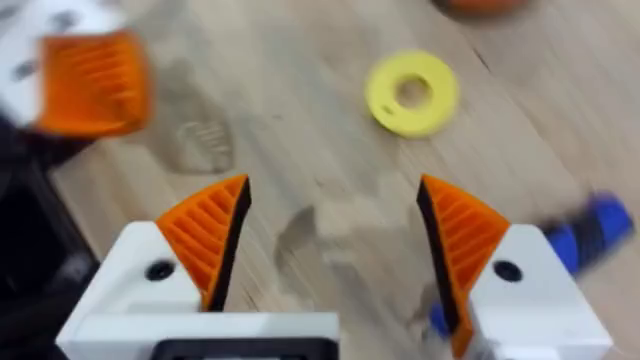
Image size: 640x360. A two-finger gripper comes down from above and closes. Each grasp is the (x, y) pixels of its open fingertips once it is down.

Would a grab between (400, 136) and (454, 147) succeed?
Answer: No

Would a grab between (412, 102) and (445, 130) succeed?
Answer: Yes

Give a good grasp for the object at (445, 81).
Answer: [[361, 108], [446, 131]]

